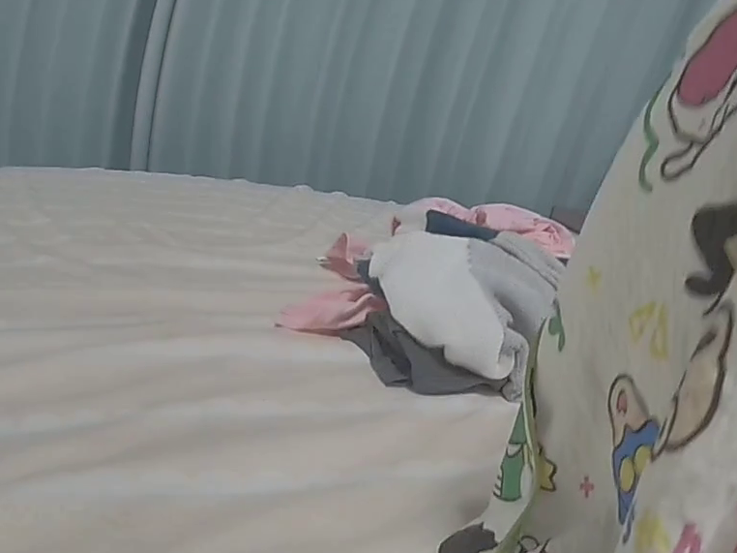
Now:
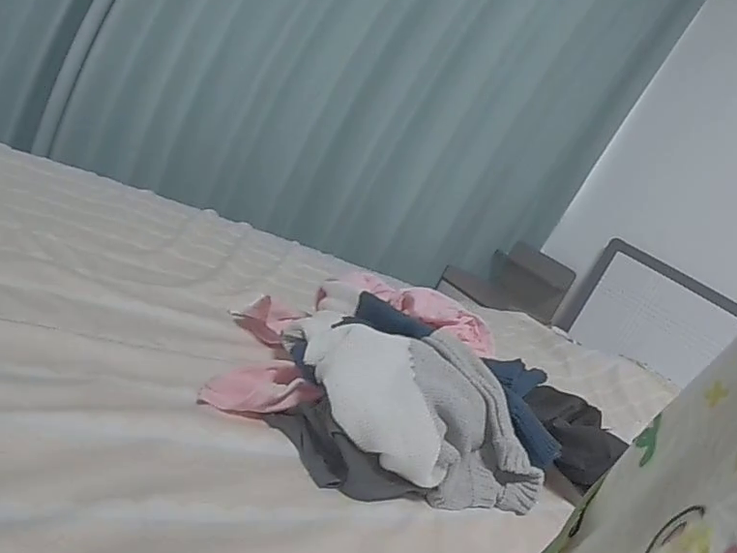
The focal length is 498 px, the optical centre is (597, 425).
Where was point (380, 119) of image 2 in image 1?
[454, 73]
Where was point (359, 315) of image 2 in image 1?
[425, 229]
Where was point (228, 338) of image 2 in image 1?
[312, 277]
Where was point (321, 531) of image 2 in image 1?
[379, 419]
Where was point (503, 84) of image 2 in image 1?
[570, 14]
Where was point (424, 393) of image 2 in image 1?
[481, 283]
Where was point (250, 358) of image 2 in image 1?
[330, 289]
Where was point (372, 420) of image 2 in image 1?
[430, 314]
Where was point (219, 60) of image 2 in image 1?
[284, 52]
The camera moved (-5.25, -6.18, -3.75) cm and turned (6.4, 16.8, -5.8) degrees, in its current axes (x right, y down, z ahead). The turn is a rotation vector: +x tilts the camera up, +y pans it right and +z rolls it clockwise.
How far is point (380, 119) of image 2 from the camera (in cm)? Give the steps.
Same point in image 1: (454, 73)
Lens distortion: too large to triangulate
Depth ≈ 119.3 cm
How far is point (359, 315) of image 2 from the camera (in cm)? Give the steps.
Same point in image 1: (425, 229)
Lens distortion: too large to triangulate
Depth ≈ 49.2 cm
